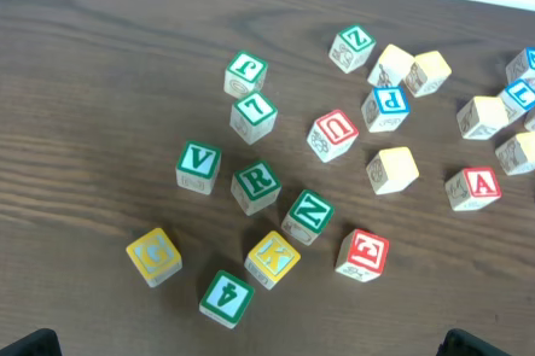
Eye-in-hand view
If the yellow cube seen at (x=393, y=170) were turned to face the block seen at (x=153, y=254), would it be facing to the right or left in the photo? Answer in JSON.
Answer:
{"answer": "left"}
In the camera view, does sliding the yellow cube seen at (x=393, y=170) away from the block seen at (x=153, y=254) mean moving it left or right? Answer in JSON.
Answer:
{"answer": "right"}
